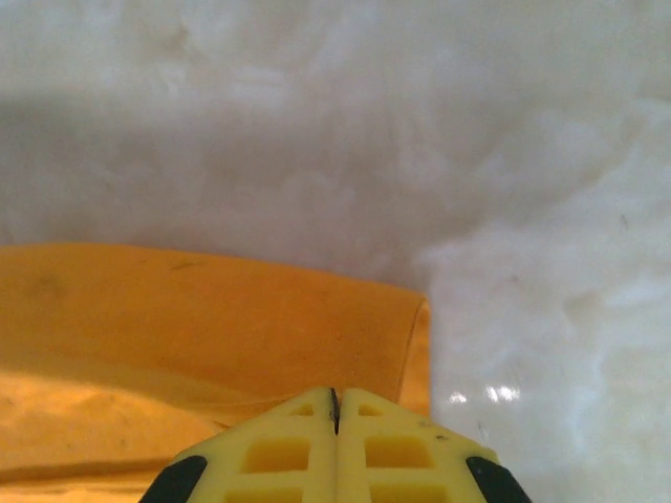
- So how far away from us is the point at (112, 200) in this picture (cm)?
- About 15.5 centimeters.
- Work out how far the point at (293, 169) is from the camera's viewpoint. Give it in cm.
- About 14.5 centimeters.
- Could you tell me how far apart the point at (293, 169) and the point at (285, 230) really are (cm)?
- About 2.2 centimeters.
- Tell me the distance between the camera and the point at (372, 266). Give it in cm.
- About 14.8 centimeters.
